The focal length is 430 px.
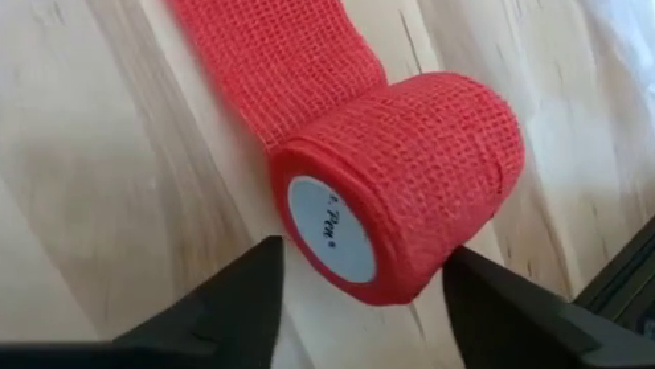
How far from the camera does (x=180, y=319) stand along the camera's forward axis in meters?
0.064

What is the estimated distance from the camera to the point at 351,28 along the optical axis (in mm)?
134

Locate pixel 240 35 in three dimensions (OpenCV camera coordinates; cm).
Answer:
(-2.4, -4.1, 11.7)

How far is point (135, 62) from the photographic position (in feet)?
0.346

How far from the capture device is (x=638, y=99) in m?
0.220

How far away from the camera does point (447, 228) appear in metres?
0.090

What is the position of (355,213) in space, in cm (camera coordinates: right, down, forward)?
(0.6, 0.6, 8.6)

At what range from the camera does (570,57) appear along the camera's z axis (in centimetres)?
19.2

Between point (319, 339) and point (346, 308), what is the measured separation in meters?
0.013

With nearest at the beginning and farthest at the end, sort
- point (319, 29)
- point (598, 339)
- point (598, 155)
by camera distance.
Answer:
point (598, 339) < point (319, 29) < point (598, 155)

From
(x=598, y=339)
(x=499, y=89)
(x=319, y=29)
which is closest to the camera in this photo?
(x=598, y=339)

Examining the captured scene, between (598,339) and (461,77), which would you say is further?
(461,77)

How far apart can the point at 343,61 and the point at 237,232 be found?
61mm

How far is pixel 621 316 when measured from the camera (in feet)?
0.602

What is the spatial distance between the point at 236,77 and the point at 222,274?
0.059 metres

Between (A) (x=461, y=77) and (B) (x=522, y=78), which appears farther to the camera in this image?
(B) (x=522, y=78)

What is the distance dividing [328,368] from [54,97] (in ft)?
0.352

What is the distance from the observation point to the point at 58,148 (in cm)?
9.8

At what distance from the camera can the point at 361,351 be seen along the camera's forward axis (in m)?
0.141

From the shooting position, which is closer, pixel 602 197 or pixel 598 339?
pixel 598 339

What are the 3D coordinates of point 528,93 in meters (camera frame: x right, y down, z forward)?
(0.084, -0.038, 0.179)

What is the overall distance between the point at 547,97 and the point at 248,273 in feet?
0.529
